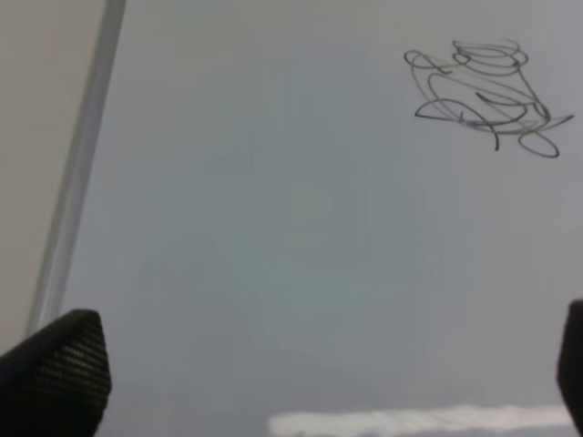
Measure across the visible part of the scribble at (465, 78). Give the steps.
Real size ≈ 14.3 cm
Endpoints: (405, 52), (565, 121)
Size in pixels = √((565 - 405)² + (121 - 52)²) = 174 px
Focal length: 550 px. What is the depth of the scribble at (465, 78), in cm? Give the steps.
Depth = focal length · real size / size in pixels = 550 · 14.3 / 174 = 45.2 cm
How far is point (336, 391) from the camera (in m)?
0.322
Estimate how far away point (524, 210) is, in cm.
39.9
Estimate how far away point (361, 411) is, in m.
0.314
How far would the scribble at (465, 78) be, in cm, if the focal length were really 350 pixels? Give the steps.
Depth = focal length · real size / size in pixels = 350 · 14.3 / 174 = 28.8 cm
